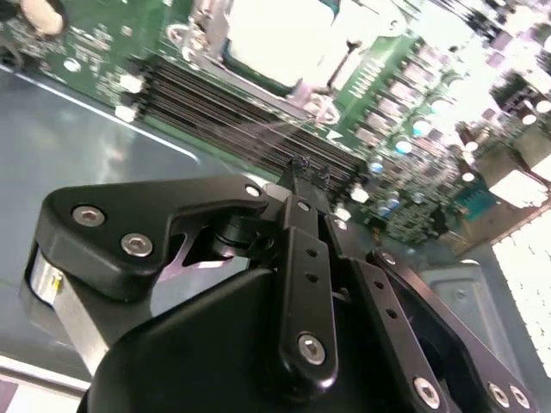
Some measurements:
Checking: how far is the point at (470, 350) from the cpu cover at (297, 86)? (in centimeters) Approximately 14.3 cm.
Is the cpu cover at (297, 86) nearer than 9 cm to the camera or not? No.
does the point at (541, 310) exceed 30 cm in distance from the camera No.
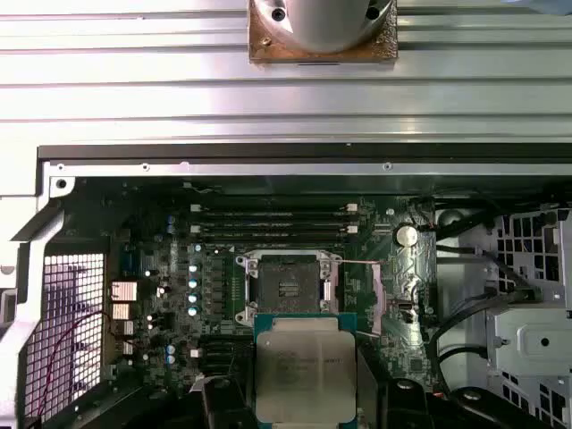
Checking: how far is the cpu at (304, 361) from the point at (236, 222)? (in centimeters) Approximately 21.3 cm.
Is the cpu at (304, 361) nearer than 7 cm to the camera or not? No.
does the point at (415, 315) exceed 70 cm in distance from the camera No.
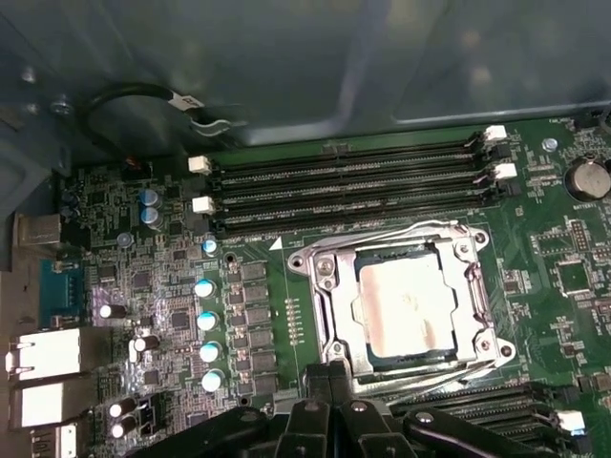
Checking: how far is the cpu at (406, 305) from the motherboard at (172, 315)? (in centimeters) Approximately 10.9 cm.
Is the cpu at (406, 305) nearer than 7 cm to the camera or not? No.
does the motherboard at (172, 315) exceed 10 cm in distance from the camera Yes.
